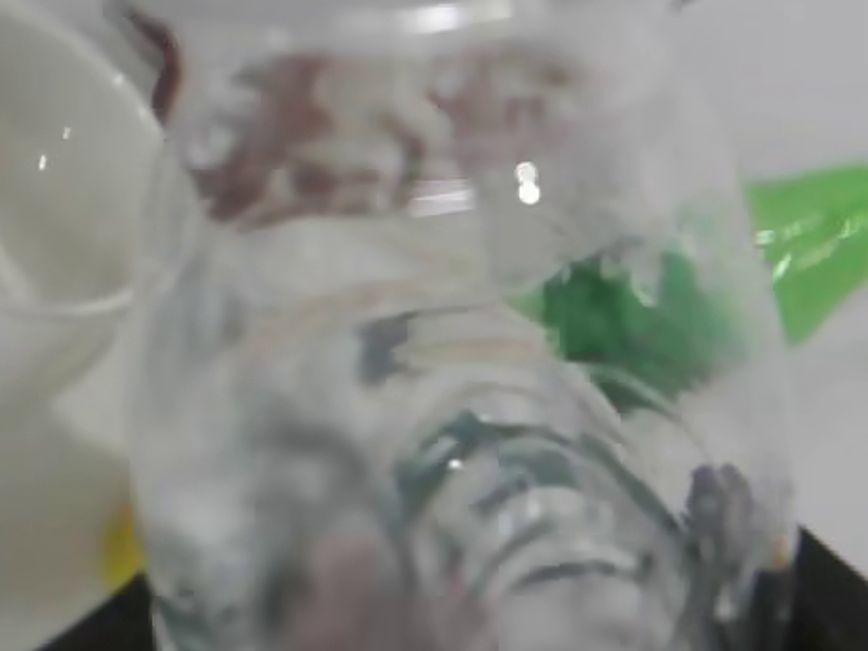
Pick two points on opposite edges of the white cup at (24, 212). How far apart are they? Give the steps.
Real size: about 10.0 cm
Edge pixels: (24, 4), (24, 394)
Size in the image = 394 - 4 = 390 px
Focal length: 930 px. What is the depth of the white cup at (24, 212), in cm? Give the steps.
Distance from the camera = focal length * real size / size in the image = 930 * 10.0 / 390 = 23.8 cm
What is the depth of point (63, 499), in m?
0.247
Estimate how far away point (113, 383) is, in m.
0.273
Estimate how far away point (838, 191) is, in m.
0.294
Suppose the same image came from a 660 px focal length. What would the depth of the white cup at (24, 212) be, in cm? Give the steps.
Distance from the camera = focal length * real size / size in the image = 660 * 10.0 / 390 = 16.9 cm
